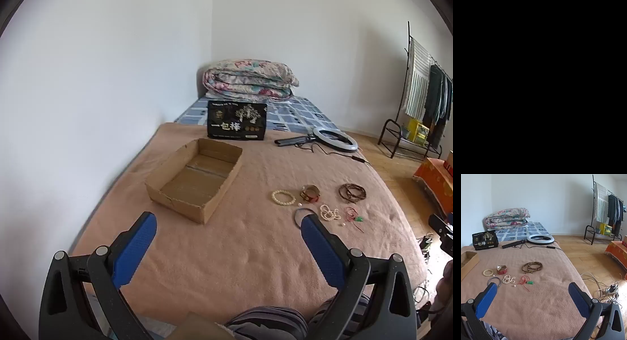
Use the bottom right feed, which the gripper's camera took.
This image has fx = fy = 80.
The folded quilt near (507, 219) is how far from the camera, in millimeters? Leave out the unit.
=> 1141
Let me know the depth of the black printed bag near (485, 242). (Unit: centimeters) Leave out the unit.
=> 57.7
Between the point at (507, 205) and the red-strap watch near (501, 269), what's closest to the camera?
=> red-strap watch near (501, 269)
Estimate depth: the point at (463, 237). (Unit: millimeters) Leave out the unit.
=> 596
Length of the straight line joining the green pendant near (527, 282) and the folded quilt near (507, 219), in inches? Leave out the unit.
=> 45.4
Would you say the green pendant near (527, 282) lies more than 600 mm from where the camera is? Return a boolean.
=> False
